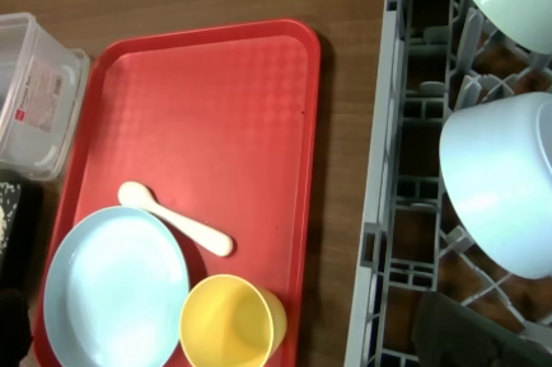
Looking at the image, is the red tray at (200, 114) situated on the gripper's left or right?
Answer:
Left, that's it.
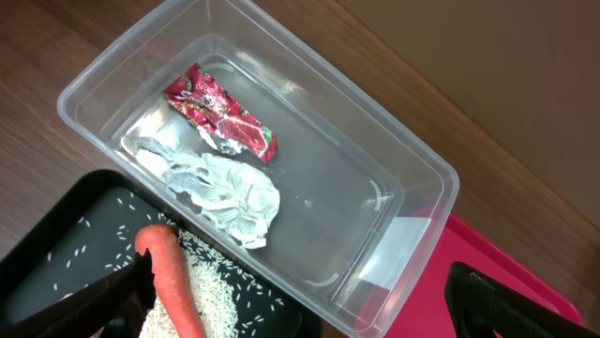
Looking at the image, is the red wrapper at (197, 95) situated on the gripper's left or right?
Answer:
Left, that's it.
